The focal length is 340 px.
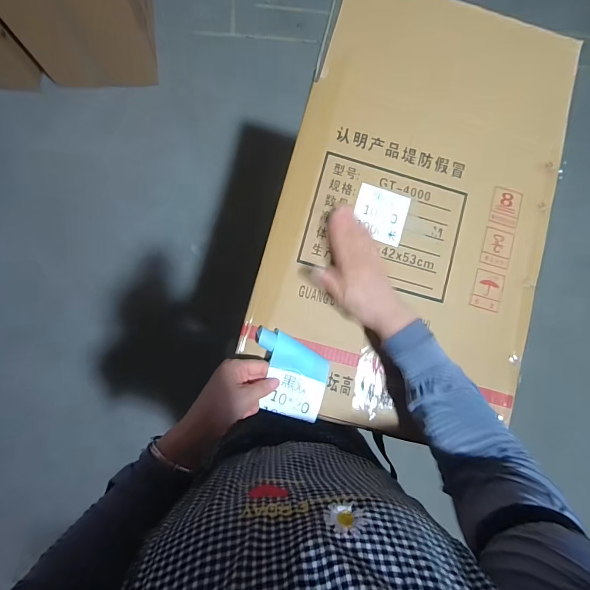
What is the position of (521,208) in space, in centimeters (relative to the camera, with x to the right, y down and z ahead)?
(36.6, -14.0, 55.0)

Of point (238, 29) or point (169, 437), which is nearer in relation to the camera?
point (169, 437)

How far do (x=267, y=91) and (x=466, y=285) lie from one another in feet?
4.817

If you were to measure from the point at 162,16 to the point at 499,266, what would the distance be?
1.749 m

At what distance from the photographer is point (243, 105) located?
1578 millimetres

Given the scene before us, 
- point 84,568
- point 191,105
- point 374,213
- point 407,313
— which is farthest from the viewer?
point 191,105

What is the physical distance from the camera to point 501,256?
53.3 centimetres

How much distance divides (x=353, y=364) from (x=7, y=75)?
6.386 ft

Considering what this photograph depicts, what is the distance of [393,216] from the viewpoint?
0.523 m

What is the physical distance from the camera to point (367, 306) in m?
0.454

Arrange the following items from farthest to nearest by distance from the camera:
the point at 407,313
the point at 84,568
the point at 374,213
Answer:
the point at 374,213 > the point at 407,313 > the point at 84,568

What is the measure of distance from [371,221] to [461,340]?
0.752 feet

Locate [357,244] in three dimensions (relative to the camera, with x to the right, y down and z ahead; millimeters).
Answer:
(88, -71, 481)

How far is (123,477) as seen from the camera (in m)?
0.379

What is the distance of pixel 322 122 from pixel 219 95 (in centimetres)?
127.2

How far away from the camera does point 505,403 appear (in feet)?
1.684

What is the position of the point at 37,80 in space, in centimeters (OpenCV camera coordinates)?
(-111.1, -92.5, 146.7)

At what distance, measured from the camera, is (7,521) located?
1505 mm

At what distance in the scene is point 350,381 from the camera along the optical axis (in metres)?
0.496

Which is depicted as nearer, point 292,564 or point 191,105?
point 292,564

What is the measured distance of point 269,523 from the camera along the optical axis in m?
0.270

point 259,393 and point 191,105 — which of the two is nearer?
point 259,393

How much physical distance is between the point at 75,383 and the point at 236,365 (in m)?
2.047
